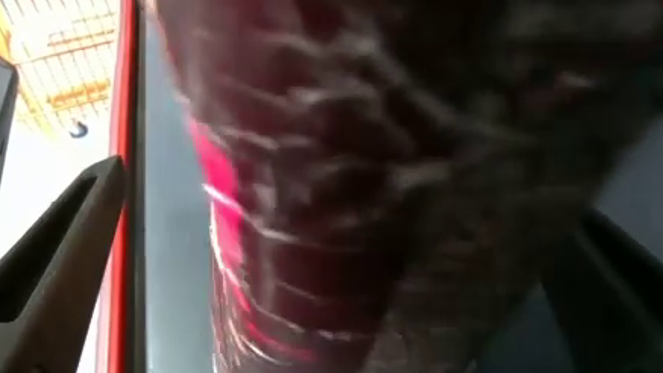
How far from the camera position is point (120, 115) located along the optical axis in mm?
228

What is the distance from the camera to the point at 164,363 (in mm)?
162

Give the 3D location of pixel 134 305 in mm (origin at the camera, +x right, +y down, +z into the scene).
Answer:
(-71, 43, 174)

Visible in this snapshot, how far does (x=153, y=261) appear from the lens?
0.18m

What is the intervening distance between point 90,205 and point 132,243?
3.93 inches

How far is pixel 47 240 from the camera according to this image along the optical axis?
3.47 inches

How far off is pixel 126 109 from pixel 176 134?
1.19 inches

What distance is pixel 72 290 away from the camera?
0.09 metres

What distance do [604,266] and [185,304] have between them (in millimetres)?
133

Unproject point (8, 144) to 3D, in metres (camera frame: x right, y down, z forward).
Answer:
(-0.294, -0.038, 0.425)

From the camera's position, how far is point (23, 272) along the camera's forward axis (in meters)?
0.08

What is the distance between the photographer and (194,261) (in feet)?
0.61

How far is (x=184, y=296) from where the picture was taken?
0.577ft

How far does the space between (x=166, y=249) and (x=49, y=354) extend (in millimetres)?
112

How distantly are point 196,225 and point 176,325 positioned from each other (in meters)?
0.04

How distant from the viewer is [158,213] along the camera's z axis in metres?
0.20

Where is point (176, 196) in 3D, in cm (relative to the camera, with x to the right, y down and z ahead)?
(-6.5, 0.4, 20.2)
